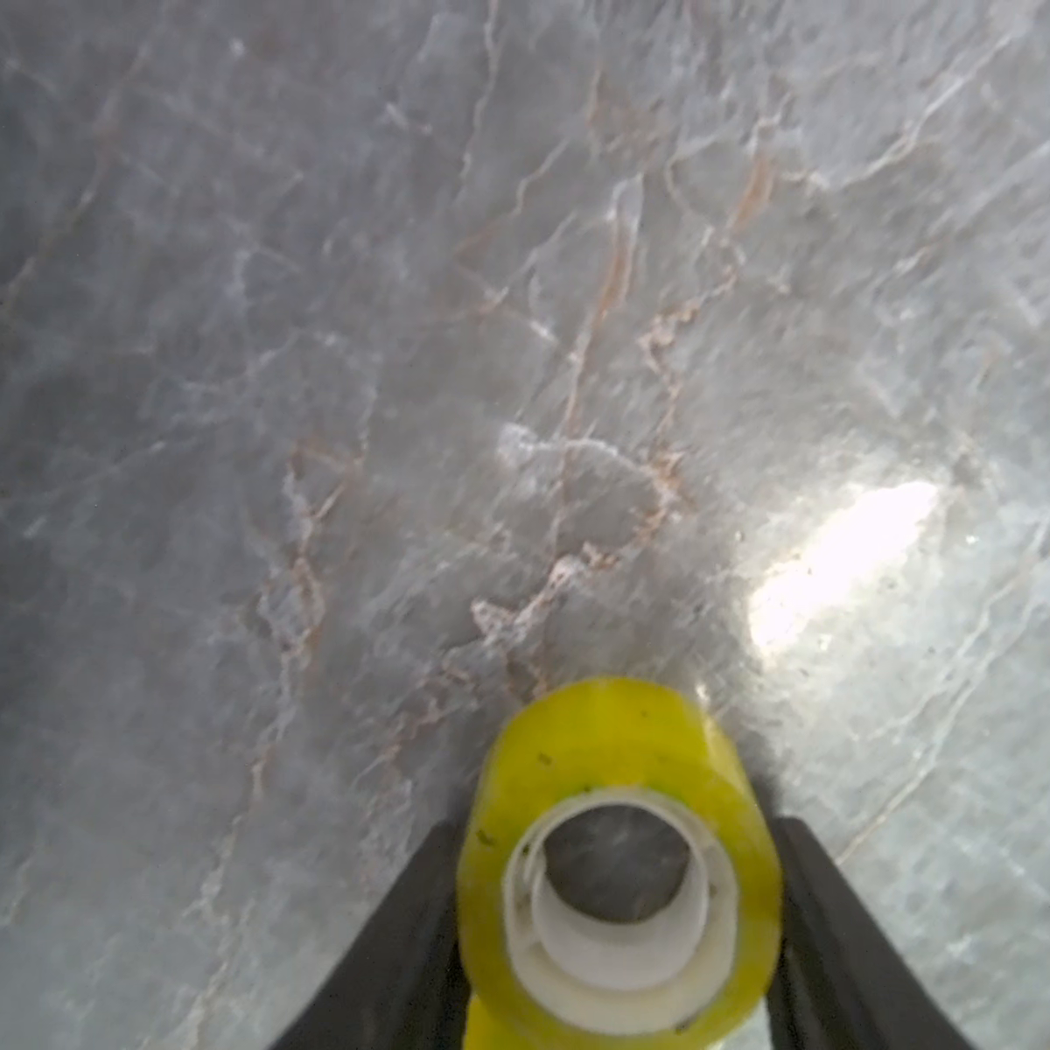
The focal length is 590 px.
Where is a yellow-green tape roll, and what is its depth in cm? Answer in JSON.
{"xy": [577, 982], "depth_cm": 8.5}
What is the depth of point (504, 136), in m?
0.076
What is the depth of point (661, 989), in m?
0.085
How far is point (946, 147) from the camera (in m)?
0.078
